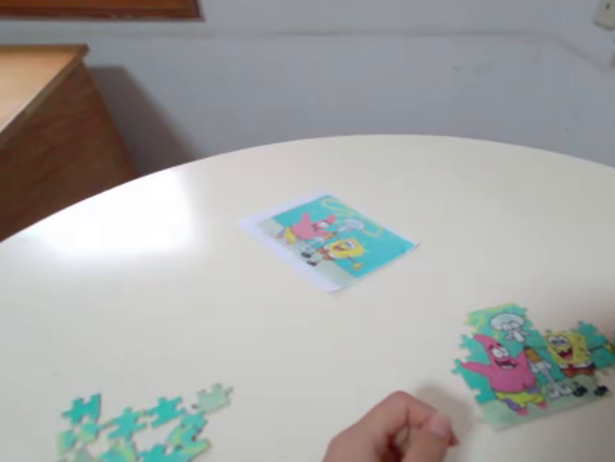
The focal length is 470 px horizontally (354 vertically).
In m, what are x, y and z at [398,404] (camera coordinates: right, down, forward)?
(0.048, 0.116, 0.245)

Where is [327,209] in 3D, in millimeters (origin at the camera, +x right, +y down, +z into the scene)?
(22, -30, 471)

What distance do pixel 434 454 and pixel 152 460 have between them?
161 mm

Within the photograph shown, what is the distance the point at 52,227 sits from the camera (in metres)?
0.469

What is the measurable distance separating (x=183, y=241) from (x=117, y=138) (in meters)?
0.833

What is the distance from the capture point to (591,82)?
88.9 cm

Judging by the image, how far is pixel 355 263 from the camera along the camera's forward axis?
1.342 ft

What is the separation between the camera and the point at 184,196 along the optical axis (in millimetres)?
501

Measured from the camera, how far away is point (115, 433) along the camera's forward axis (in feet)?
1.029

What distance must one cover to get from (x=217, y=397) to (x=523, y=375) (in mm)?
199

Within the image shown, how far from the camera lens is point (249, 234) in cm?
44.7

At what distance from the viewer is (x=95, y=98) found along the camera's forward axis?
1.024 meters

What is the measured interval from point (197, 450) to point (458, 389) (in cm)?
16.1

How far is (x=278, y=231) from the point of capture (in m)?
0.450

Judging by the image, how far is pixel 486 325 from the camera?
0.344 meters

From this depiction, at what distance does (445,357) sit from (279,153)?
35.5 centimetres

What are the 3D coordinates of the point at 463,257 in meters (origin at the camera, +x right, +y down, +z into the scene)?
(0.137, 0.031, 0.398)
